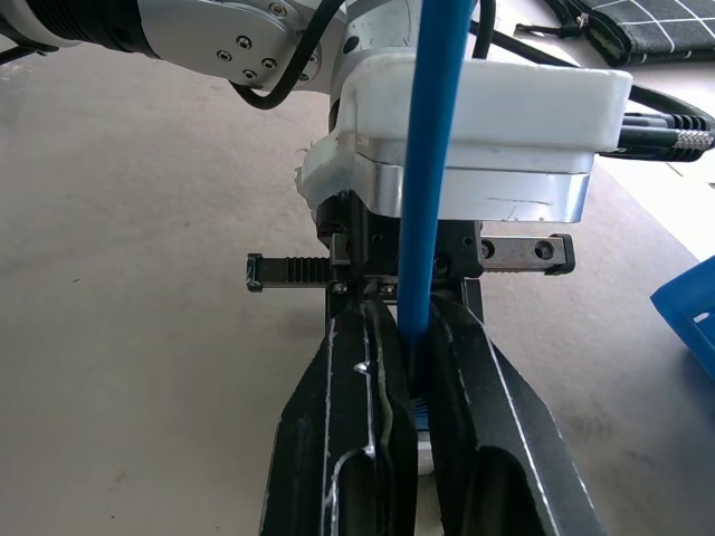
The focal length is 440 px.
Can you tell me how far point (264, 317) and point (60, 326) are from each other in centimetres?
8.3

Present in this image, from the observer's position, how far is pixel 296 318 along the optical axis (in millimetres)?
181

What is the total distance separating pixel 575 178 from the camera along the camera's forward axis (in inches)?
3.37

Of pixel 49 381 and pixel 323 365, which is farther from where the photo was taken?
pixel 49 381

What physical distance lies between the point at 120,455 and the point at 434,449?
0.402ft

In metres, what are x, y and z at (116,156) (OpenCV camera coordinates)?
(-0.134, -0.064, 0.249)

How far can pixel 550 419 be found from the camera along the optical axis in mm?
62

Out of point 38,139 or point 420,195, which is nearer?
point 420,195

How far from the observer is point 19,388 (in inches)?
6.37

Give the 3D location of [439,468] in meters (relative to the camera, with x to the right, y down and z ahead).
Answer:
(0.013, 0.031, 0.068)

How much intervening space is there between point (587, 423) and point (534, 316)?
0.04 m

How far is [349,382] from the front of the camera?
66 millimetres

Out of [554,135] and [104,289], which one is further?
[104,289]

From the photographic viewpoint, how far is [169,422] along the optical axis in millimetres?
153

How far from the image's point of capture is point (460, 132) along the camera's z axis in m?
0.08

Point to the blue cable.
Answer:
[430,168]

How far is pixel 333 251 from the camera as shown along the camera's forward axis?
0.14 metres

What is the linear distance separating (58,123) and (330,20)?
7.83 inches
